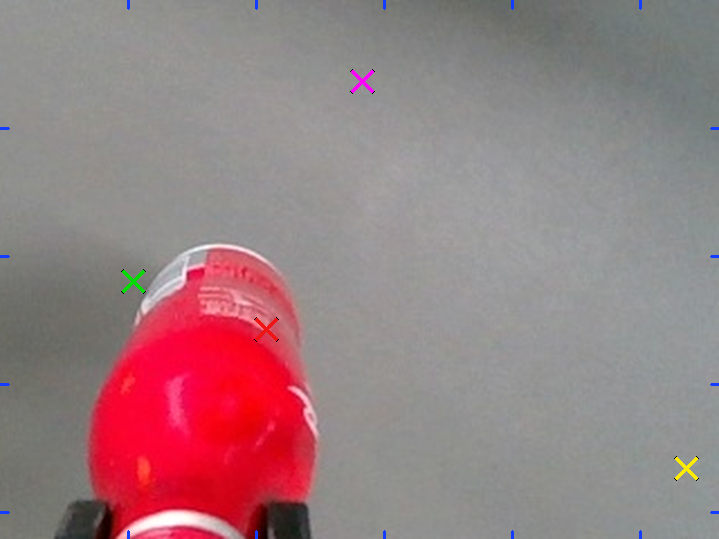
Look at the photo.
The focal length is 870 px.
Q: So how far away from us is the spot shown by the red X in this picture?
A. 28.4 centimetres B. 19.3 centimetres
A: B. 19.3 centimetres
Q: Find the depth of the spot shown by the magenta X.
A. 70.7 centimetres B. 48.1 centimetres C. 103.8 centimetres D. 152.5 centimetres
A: B. 48.1 centimetres
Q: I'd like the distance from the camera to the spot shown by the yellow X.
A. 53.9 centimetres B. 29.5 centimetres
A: A. 53.9 centimetres
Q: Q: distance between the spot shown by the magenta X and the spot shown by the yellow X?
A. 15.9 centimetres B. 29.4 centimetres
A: B. 29.4 centimetres
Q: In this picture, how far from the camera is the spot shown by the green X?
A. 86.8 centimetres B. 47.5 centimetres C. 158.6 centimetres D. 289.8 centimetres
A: B. 47.5 centimetres
